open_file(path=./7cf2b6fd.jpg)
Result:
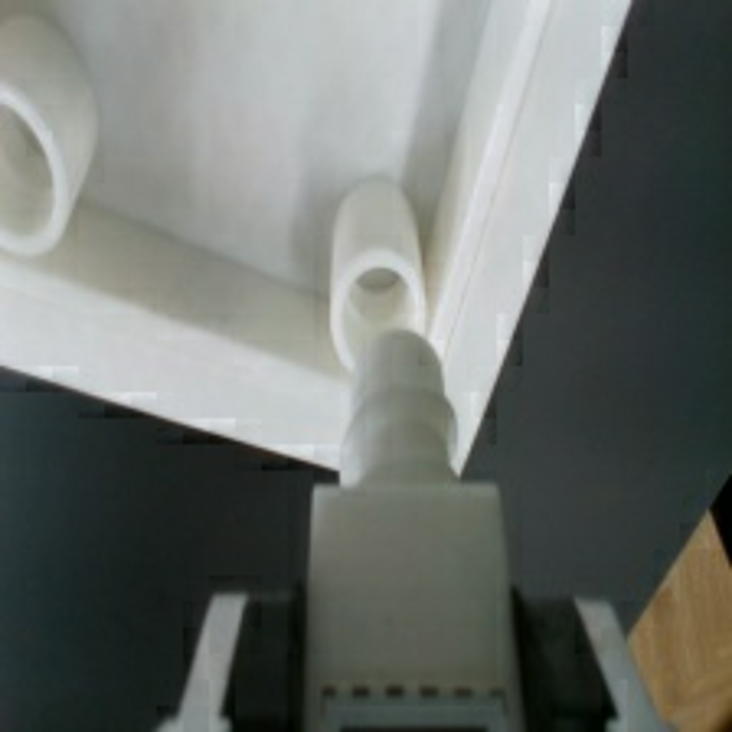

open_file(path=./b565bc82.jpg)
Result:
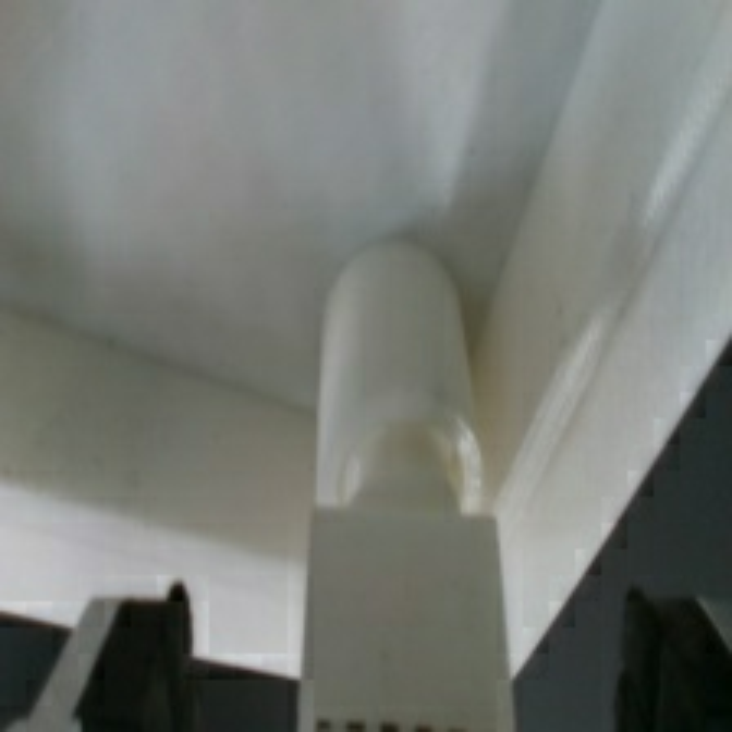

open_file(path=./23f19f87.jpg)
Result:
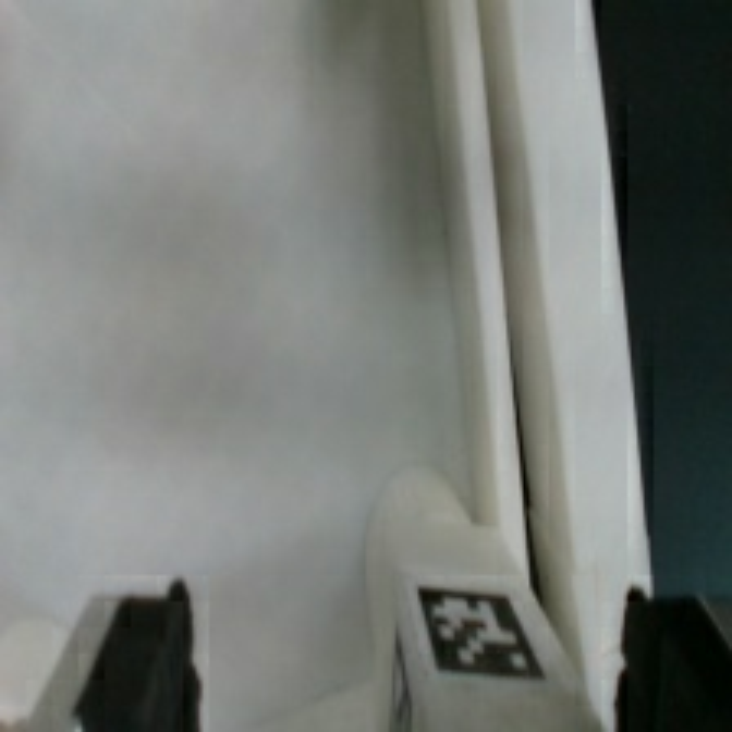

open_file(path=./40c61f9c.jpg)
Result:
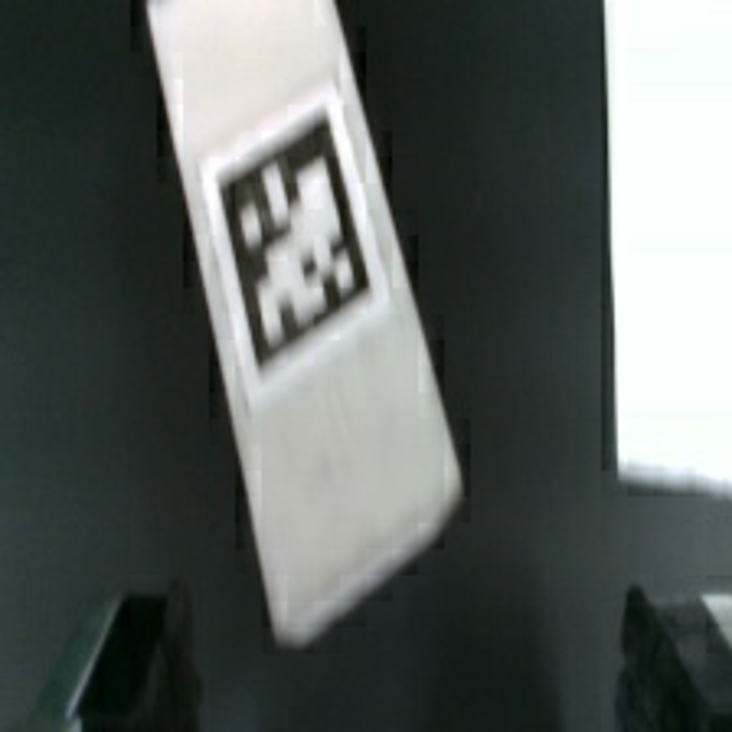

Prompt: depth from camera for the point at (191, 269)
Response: Approx. 0.114 m

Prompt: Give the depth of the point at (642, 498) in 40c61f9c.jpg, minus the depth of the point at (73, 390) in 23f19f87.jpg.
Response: -0.039 m

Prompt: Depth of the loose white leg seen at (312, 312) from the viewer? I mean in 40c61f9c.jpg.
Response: Approx. 0.082 m

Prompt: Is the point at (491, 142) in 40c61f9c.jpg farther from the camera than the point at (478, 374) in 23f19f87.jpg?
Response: Nope

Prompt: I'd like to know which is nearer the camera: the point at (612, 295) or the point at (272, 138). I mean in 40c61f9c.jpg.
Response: The point at (272, 138)

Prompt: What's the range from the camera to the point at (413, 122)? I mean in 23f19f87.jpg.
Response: Approx. 0.150 m

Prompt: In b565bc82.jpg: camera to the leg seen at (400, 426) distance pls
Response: Approx. 0.092 m

